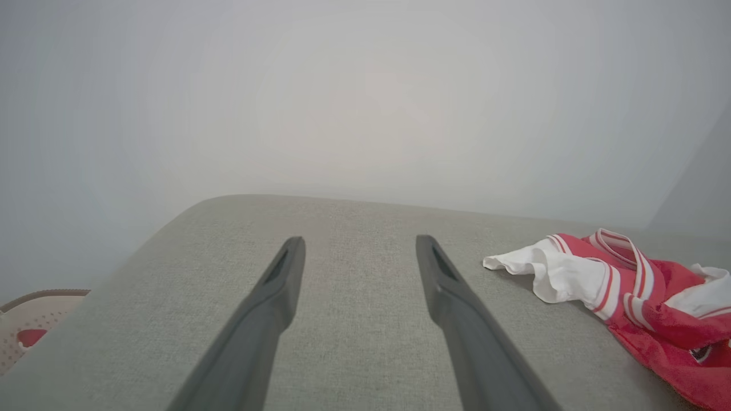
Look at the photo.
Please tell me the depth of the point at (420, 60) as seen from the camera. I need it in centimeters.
48.4 cm
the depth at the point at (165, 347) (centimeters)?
23.5 cm
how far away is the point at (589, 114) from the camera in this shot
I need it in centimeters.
52.9 cm
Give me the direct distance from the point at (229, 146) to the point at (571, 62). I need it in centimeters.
65.7 cm
